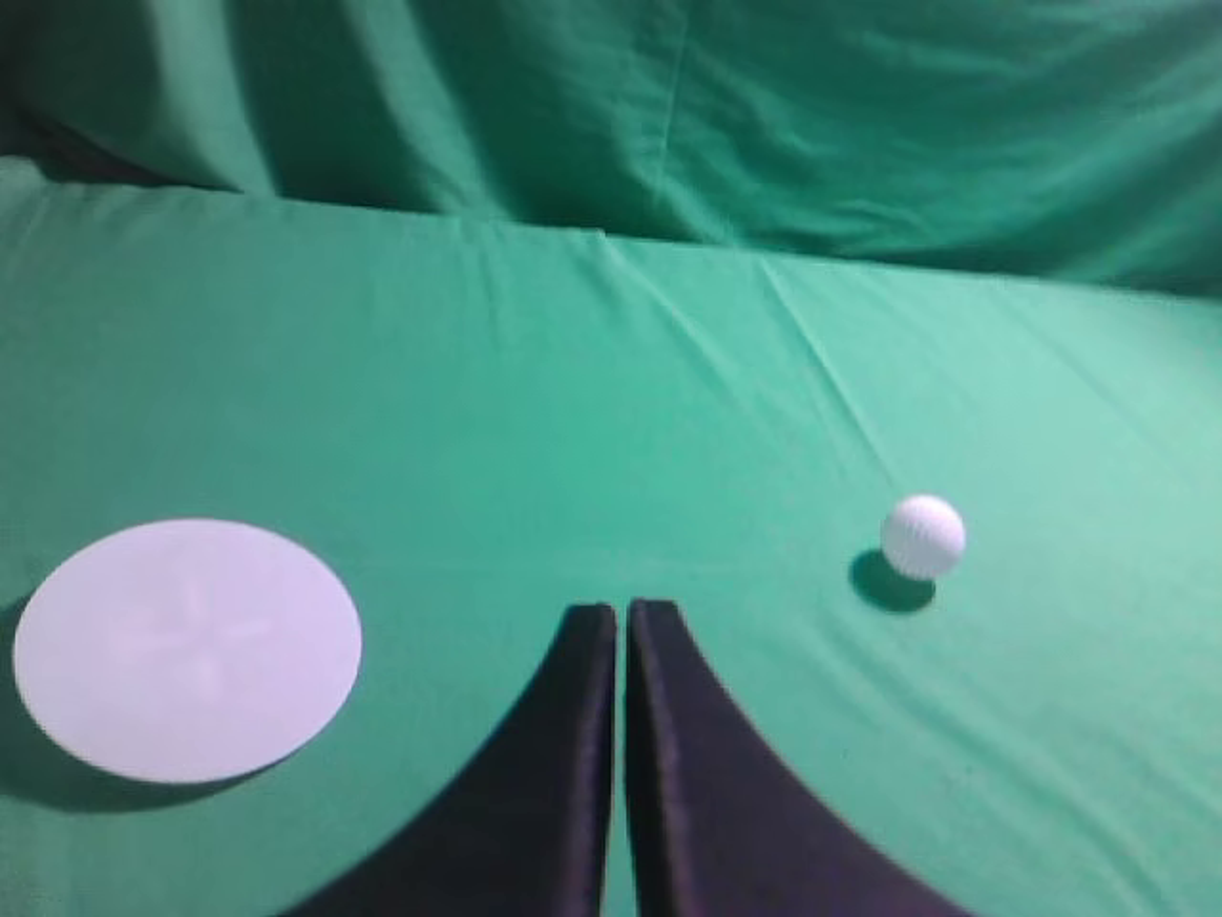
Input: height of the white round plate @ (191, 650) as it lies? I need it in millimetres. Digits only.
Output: 16
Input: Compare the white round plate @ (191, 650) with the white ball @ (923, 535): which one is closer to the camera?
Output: white round plate
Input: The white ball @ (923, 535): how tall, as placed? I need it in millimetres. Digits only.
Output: 38
